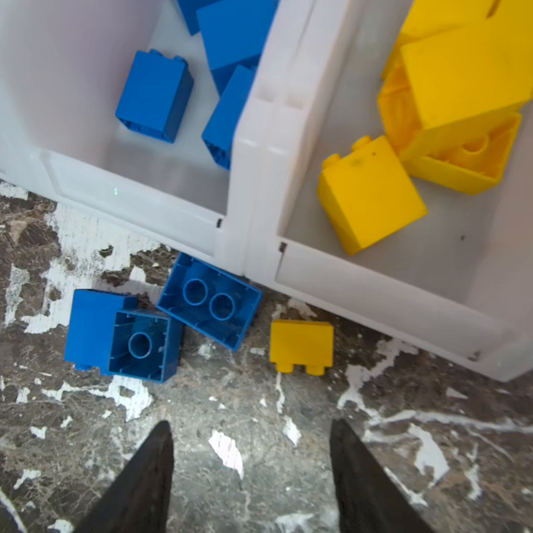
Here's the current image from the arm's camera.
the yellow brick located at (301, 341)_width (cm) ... 2.1
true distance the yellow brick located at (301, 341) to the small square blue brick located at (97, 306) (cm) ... 11.4
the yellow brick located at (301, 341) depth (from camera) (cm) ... 15.2
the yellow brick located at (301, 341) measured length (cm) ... 3.1
